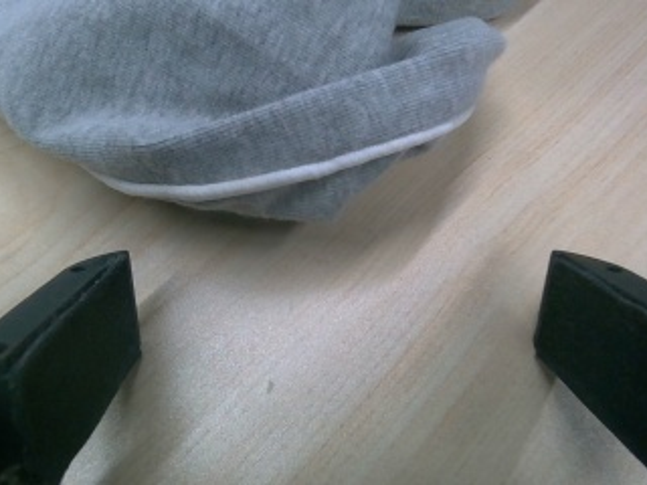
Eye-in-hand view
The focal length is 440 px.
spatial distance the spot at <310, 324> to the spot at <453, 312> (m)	0.03
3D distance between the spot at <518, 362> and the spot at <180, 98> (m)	0.09
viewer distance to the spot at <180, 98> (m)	0.09
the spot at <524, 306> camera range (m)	0.11
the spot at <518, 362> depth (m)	0.10
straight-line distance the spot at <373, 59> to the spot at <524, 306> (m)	0.07
